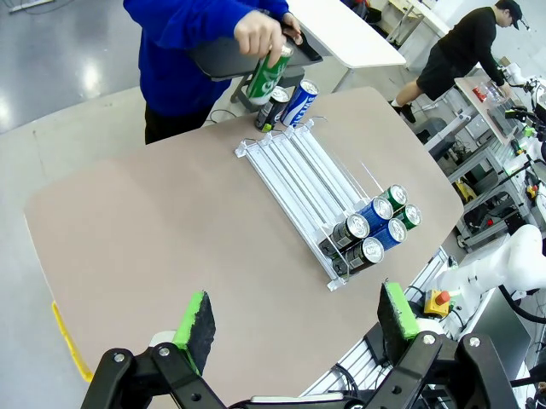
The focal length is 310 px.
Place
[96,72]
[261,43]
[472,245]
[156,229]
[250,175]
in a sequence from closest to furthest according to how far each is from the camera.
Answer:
[261,43] < [156,229] < [250,175] < [96,72] < [472,245]

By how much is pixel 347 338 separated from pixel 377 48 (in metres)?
1.341

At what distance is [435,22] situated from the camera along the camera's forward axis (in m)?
2.524

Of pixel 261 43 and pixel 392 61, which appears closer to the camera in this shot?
pixel 261 43

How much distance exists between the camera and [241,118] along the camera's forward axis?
2.448ft

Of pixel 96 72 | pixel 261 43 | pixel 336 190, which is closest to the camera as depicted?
pixel 261 43

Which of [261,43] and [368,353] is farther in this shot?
[368,353]

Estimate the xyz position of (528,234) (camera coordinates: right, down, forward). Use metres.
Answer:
(0.765, 0.078, 0.696)

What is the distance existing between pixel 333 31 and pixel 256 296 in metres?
1.216

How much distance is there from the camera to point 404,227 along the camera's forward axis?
59.7 centimetres

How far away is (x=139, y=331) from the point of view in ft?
1.508

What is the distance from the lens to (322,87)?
8.133ft

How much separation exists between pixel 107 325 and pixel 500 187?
242.5 cm

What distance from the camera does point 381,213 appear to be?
0.590 metres

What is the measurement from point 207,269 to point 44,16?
2.800m

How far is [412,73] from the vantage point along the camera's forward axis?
338.0 cm

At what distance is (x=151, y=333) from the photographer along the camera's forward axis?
18.37 inches

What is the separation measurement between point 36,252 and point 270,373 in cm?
48.2

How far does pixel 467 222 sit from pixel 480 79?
3.990ft

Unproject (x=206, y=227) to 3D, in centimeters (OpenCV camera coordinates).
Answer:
(-12.9, 3.6, 59.0)

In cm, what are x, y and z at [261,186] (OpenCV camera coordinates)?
(-2.4, -4.9, 68.1)

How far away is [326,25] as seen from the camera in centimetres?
123.1

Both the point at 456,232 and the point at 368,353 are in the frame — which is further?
the point at 456,232
